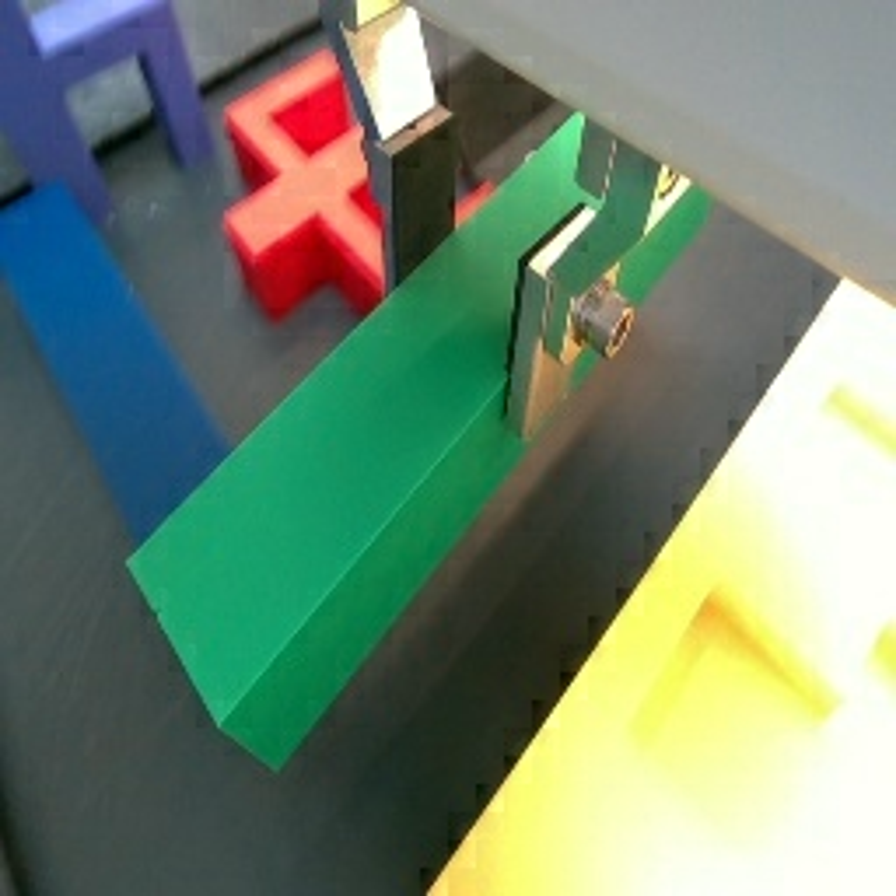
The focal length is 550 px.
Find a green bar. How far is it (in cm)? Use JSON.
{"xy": [302, 547], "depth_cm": 11.1}
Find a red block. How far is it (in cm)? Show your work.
Position in the image: (313, 218)
Endpoints: (290, 70), (308, 297)
Span in the image = sqrt((308 - 290)**2 + (297 - 70)**2) = 228 px
Real span ~ 11.1 cm
Distance = focal length * real span / span in the image = 550 * 11.1 / 228 = 26.8 cm
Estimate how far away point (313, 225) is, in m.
0.252
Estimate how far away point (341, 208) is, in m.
0.251
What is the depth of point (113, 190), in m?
0.314
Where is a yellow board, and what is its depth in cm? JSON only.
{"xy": [733, 733], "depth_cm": 13.1}
